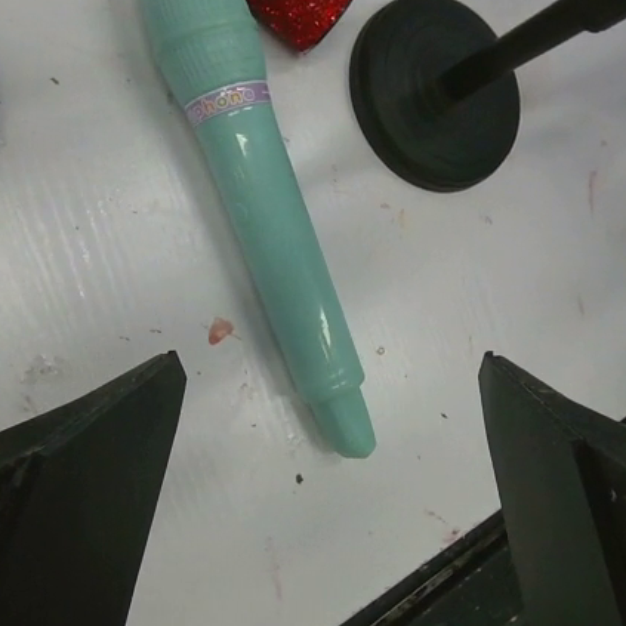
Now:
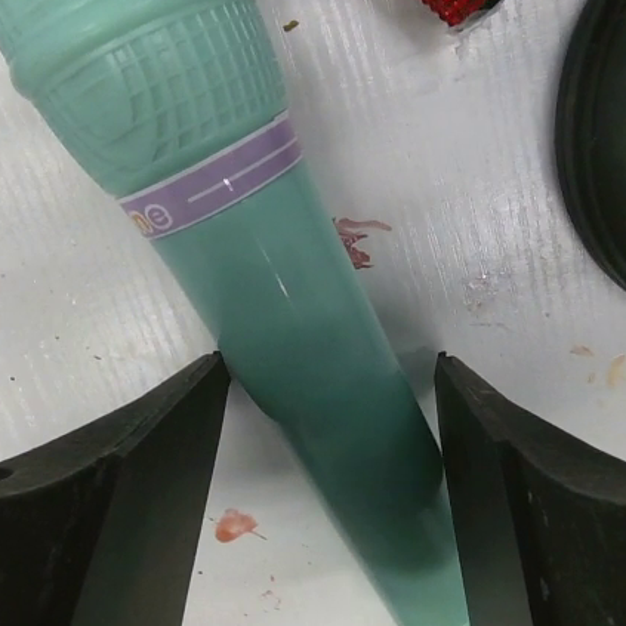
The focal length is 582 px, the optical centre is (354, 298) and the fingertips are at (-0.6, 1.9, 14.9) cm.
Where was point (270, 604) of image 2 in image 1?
[246, 395]
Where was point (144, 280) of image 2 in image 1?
[165, 166]
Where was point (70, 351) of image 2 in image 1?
[117, 208]
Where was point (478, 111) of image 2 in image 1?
[318, 92]
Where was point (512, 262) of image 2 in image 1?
[344, 159]
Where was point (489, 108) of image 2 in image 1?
[322, 91]
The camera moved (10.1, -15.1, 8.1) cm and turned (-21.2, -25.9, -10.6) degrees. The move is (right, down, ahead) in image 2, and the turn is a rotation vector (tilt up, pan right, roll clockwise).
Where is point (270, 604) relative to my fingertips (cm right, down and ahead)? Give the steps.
Same point in image 1: (246, 395)
Lens distortion: small
Without the rotation = (246, 395) rotated by (21.2, 25.9, 10.6) degrees = (520, 178)
Parallax in y = 178 − 604 = -426 px
Pixels from centre = 178 − 298 = -120 px
Depth = (focal length × move down − pixels from centre × move ahead) ÷ parallax = (582 × (-15.1) − (-120) × 8.1) ÷ (-426) = (-8788.2 − (-972)) ÷ (-426) = -7816.2 ÷ (-426) = 18.3 cm
Right of the camera = (x − centre x) × depth ÷ focal length = (270 − 354) × 18.3 ÷ 582 = -2.6 cm
Down from the camera = (y − centre y) × depth ÷ focal length = (604 − 298) × 18.3 ÷ 582 = 9.6 cm
From the fingertips = (right, down, depth) − fingertips = (-2.6, 9.6, 18.3) − (-0.6, 1.9, 14.9) = (-2.0, 7.7, 3.4) cm
Between the fingers? no
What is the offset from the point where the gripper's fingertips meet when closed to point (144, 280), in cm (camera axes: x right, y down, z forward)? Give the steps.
Same point in image 1: (165, 166)
Lens distortion: small
Without the rotation = (165, 166) rotated by (21.2, 25.9, 10.6) degrees = (481, -100)
Parallax in y = -100 − 280 = -380 px
Pixels from centre = -100 − 298 = -398 px
Depth = (focal length × move down − pixels from centre × move ahead) ÷ parallax = (582 × (-15.1) − (-398) × 8.1) ÷ (-380) = (-8788.2 − (-3223.8)) ÷ (-380) = -5564.4 ÷ (-380) = 14.6 cm
Right of the camera = (x − centre x) × depth ÷ focal length = (144 − 354) × 14.6 ÷ 582 = -5.3 cm
Down from the camera = (y − centre y) × depth ÷ focal length = (280 − 298) × 14.6 ÷ 582 = -0.5 cm
From the fingertips = (right, down, depth) − fingertips = (-5.3, -0.5, 14.6) − (-0.6, 1.9, 14.9) = (-4.7, -2.4, -0.3) cm
Between the fingers? no
